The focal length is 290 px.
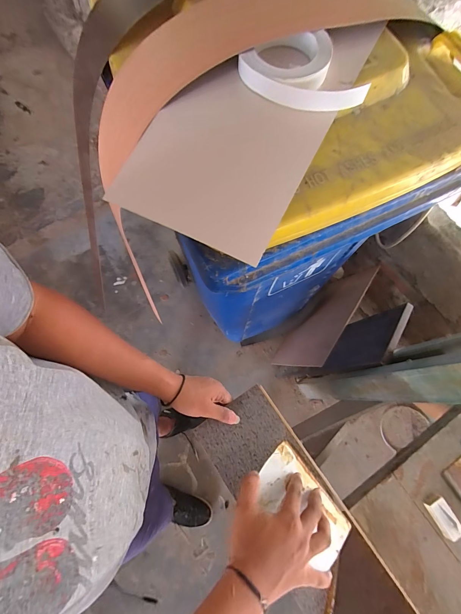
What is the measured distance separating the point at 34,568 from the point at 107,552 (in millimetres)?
91

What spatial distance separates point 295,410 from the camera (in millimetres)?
1305

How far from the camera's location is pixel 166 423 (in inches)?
46.35

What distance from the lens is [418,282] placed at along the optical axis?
38.71 inches

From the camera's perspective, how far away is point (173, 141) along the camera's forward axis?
0.428 m

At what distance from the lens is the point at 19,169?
5.168 feet

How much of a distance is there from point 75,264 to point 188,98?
4.266ft

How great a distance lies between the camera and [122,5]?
495 millimetres

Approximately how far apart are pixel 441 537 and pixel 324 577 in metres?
0.232

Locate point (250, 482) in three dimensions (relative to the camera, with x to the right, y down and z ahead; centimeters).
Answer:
(2.6, 22.8, 37.7)

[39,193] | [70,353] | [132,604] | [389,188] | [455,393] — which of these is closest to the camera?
[70,353]

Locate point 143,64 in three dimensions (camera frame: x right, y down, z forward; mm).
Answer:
(-135, -377, 451)

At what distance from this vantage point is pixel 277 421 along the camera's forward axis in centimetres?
47.7

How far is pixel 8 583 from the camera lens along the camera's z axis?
176mm

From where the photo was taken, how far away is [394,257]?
3.284 ft

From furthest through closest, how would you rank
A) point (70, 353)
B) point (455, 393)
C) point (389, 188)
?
point (455, 393)
point (389, 188)
point (70, 353)

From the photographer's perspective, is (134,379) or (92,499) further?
(134,379)

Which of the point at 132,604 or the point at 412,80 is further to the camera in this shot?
the point at 132,604

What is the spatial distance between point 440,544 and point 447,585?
1.99 inches

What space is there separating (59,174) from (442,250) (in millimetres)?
1805

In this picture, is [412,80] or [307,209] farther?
[412,80]

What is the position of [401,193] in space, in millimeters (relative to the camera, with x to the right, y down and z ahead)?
(259, -172, 440)

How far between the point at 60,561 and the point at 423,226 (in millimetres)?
1073
